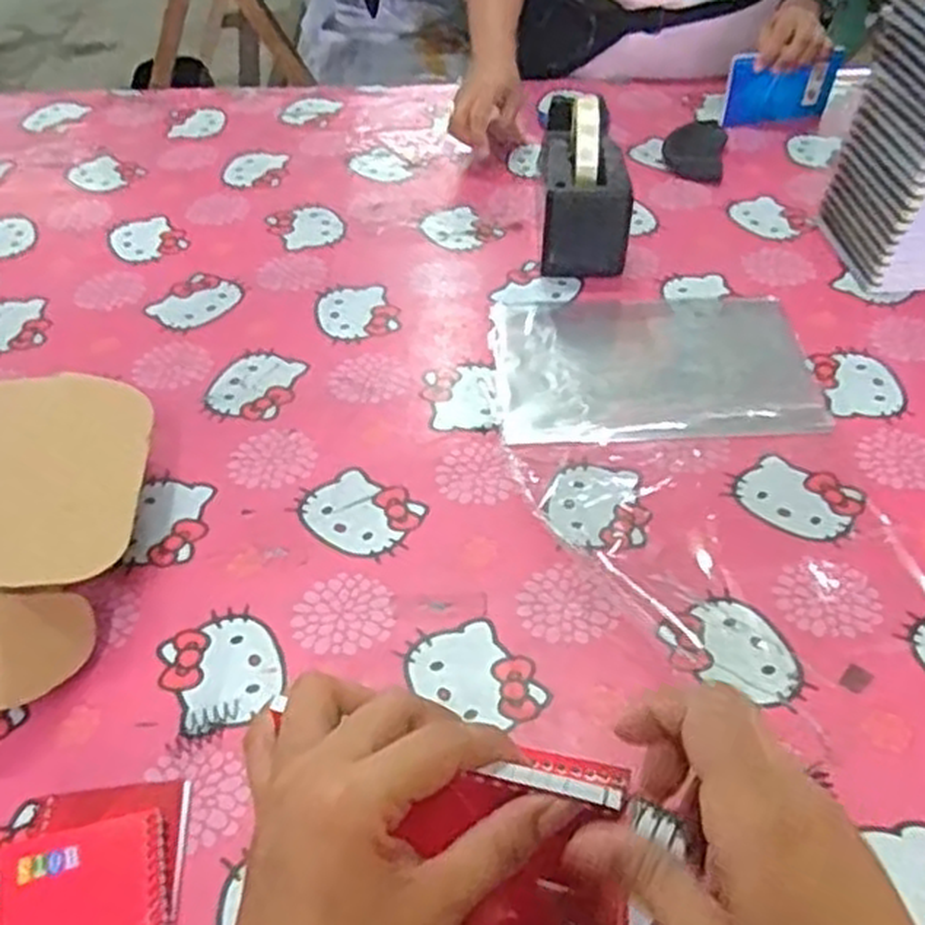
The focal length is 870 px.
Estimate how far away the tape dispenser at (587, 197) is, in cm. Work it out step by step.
Edges: (586, 94), (587, 278)
Physical span ~ 17.9 cm
Span in pixels = sqrt((587 - 586)**2 + (278 - 94)**2) = 184 px
Distance from the camera = focal length * physical span / span in pixels = 870 * 17.9 / 184 = 84.6 cm
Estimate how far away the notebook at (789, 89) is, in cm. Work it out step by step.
Edges: (722, 125), (842, 52)
Physical span ~ 16.5 cm
Span in pixels = sqrt((842 - 722)**2 + (125 - 52)**2) = 140 px
Distance from the camera = focal length * physical span / span in pixels = 870 * 16.5 / 140 = 102.5 cm
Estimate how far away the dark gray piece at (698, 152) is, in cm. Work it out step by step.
Edges: (661, 149), (724, 149)
Physical span ~ 7.0 cm
Span in pixels = 724 - 661 = 63 px
Distance from the camera = focal length * physical span / span in pixels = 870 * 7.0 / 63 = 96.7 cm
